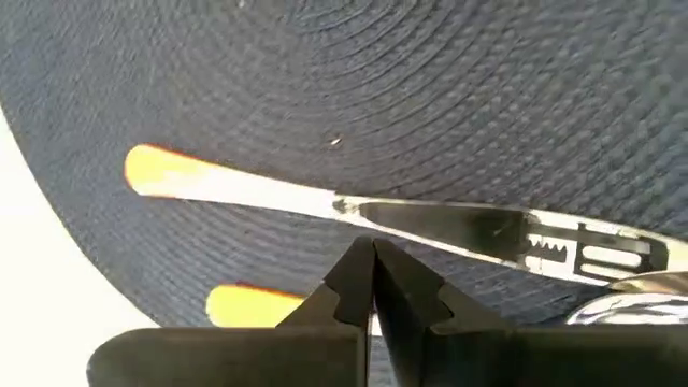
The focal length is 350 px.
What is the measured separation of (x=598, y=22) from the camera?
9.3 cm

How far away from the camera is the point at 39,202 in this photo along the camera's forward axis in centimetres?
19.0

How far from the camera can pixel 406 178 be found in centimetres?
11.8

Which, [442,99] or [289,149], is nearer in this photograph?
[442,99]

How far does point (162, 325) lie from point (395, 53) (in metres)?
0.165

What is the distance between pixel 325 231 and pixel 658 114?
105 millimetres

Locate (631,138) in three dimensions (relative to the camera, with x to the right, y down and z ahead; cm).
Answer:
(8.0, -1.5, 9.6)

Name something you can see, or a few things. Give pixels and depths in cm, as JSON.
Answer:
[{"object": "knife", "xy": [355, 210], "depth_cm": 12.6}]

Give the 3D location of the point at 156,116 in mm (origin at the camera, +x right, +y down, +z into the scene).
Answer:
(-79, -33, 150)

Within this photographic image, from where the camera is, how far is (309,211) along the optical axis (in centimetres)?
13.3

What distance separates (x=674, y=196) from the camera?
95 millimetres

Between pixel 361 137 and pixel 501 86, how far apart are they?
4.6cm

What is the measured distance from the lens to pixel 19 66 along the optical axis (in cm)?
17.4

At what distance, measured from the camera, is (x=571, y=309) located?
0.351 ft

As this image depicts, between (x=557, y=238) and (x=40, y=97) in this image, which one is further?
(x=40, y=97)

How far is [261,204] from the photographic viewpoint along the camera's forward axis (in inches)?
5.50

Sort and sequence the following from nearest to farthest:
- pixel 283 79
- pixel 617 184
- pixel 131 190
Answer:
pixel 617 184
pixel 283 79
pixel 131 190

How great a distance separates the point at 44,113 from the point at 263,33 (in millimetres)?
132
